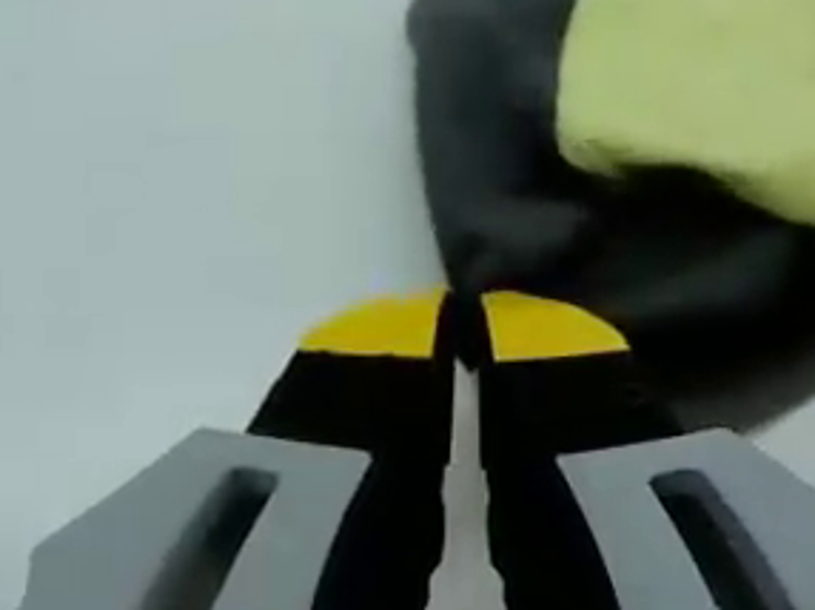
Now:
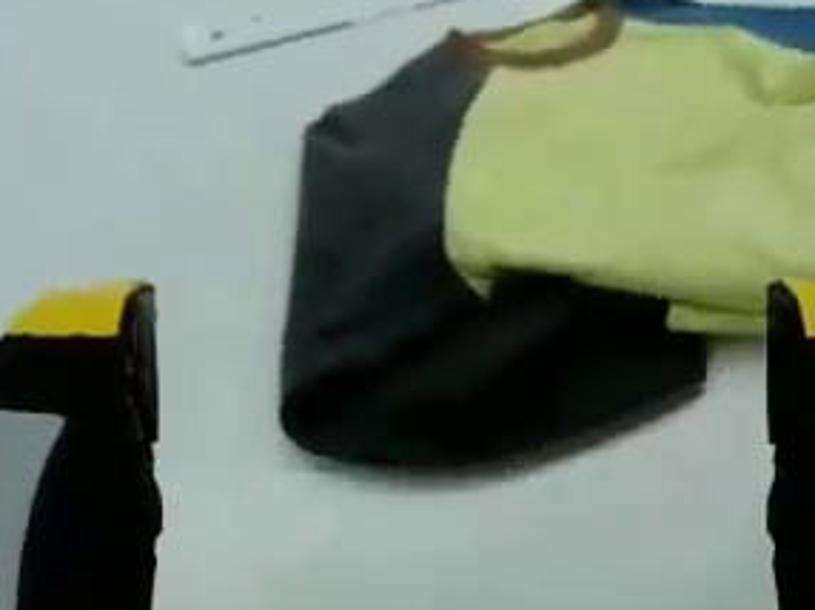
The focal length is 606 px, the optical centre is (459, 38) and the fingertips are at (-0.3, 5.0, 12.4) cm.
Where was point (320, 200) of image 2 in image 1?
[424, 80]
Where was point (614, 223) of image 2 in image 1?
[754, 130]
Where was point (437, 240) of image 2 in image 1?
[548, 126]
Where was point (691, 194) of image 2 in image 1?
out of view
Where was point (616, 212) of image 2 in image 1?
[753, 112]
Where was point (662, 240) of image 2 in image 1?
[811, 150]
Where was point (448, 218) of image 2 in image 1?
[561, 102]
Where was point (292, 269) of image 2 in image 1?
[405, 153]
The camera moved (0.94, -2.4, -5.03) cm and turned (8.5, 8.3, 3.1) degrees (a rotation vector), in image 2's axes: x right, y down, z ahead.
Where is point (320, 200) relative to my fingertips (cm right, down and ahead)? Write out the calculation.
In image 1: (424, 80)
Lens distortion: too large to triangulate
Depth by eye ≈ 27.3 cm
Right of the camera ≈ -6.5 cm
Down from the camera ≈ 7.6 cm
Offset = (right, down, depth) − fingertips = (-6.5, 7.6, 27.3) − (-0.3, 5.0, 12.4) = (-6.2, 2.6, 14.9) cm
Between the fingers? no
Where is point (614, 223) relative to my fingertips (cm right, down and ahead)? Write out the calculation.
In image 1: (754, 130)
Lens distortion: too large to triangulate
Depth by eye ≈ 25.4 cm
Right of the camera ≈ 6.9 cm
Down from the camera ≈ 8.2 cm
Offset = (right, down, depth) − fingertips = (6.9, 8.2, 25.4) − (-0.3, 5.0, 12.4) = (7.2, 3.2, 13.0) cm
Between the fingers? no
